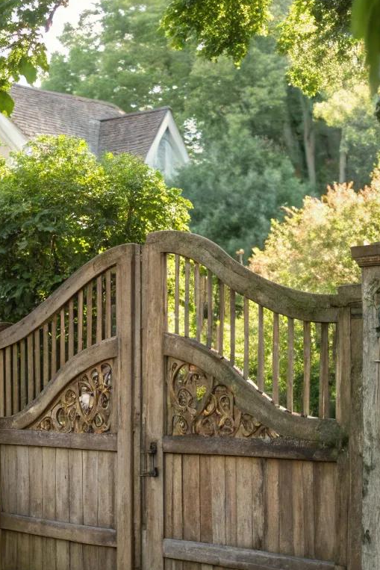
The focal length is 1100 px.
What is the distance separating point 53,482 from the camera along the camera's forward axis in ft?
26.7

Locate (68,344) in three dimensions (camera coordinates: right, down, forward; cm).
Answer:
(-92, 45, 828)

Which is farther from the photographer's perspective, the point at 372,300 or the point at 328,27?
the point at 328,27

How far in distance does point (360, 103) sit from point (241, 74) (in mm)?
11262

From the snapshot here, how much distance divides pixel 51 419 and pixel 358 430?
118 inches

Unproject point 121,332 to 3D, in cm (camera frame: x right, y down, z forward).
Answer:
(-47, 33, 752)

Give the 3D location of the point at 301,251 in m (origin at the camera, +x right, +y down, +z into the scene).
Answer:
(1.95, -0.58, 19.50)

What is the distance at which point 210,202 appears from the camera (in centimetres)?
2901

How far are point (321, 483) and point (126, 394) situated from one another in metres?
1.78

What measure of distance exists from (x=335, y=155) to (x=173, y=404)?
111 ft

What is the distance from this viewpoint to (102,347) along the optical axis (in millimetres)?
7688

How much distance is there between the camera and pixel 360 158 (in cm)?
3825

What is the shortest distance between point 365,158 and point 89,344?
3149 centimetres

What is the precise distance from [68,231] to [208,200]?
19.8 m

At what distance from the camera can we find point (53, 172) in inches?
382

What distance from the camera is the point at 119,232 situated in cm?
968

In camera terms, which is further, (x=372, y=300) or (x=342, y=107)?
(x=342, y=107)

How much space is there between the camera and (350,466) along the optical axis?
5.98m

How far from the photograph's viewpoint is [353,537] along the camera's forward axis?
5896 mm

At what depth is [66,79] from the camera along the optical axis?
41.9m

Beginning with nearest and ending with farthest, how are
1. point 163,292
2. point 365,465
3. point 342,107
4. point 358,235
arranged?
1. point 365,465
2. point 163,292
3. point 358,235
4. point 342,107

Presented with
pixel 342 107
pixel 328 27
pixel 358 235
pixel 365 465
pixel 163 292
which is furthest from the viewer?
pixel 342 107

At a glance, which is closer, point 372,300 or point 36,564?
point 372,300
